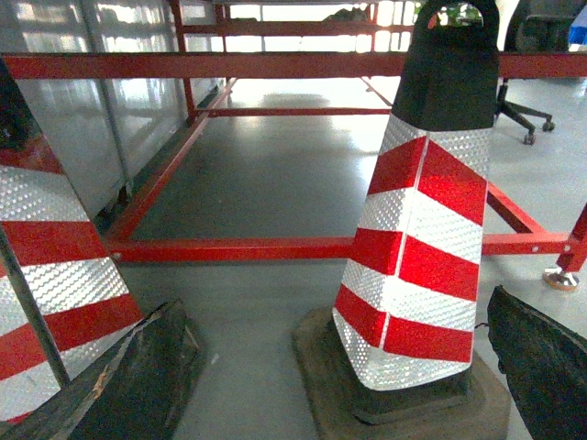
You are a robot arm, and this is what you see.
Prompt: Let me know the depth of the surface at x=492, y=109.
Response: 44.4 cm

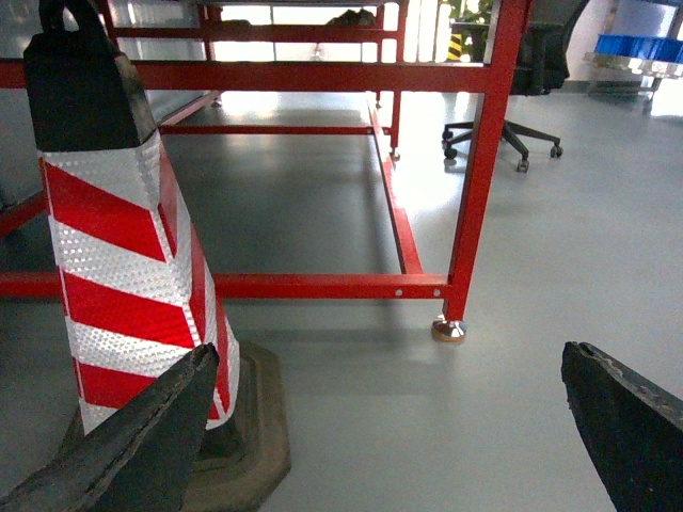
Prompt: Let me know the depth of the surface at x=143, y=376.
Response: 56.6 cm

